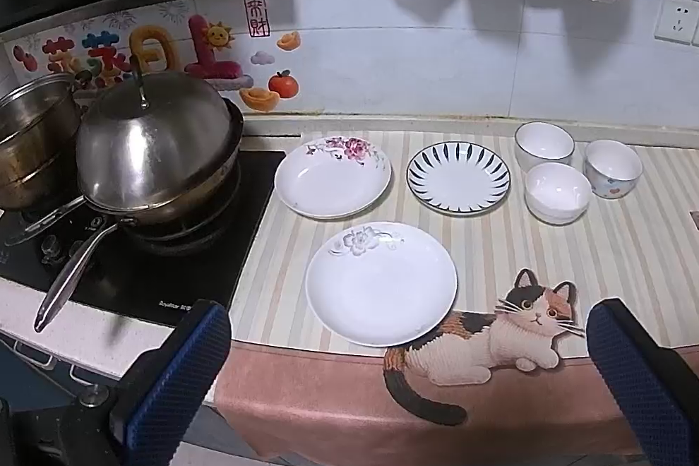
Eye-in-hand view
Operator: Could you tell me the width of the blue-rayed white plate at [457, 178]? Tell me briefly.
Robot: 18.4 cm wide.
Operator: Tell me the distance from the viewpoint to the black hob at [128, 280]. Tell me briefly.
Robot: Looks like 60.0 cm.
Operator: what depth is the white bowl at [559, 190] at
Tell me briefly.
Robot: Roughly 71.6 cm.
